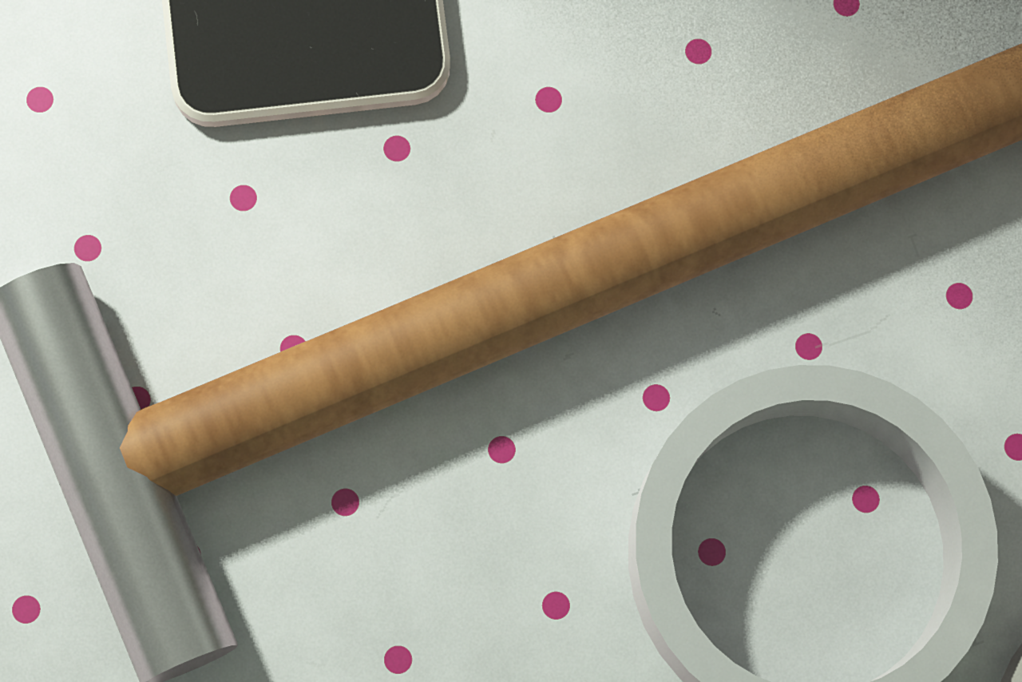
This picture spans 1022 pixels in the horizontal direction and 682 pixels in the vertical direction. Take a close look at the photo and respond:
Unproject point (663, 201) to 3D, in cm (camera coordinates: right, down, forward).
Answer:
(4.1, -3.7, 68.2)

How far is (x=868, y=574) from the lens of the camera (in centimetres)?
68.7

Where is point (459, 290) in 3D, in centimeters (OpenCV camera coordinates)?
(-1.4, -1.3, 67.4)

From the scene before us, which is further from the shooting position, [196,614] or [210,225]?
[210,225]

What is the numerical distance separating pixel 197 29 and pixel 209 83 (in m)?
0.016

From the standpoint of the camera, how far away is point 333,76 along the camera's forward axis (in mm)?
701

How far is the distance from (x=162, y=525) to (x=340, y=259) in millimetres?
92

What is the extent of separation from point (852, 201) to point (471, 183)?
0.104m

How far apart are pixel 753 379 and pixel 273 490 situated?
13.2 cm

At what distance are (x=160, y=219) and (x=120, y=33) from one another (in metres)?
0.054

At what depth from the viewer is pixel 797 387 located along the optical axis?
67.2 cm

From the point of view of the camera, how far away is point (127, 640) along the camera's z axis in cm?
65.7

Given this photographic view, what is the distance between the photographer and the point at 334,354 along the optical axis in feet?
2.192

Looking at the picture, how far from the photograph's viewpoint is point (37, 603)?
0.677 meters

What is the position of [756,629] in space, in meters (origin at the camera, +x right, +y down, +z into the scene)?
(0.066, 0.077, 0.683)

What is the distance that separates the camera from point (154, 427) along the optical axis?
66.3cm

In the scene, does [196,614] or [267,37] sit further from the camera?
[267,37]

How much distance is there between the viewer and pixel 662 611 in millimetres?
659

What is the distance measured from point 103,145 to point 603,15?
0.144 m

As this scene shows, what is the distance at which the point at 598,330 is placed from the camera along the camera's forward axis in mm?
698
